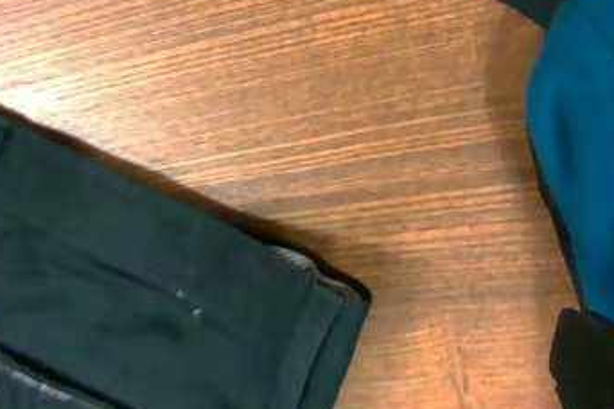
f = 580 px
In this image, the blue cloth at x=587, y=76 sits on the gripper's right.
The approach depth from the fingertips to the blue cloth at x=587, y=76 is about 9.2 cm.
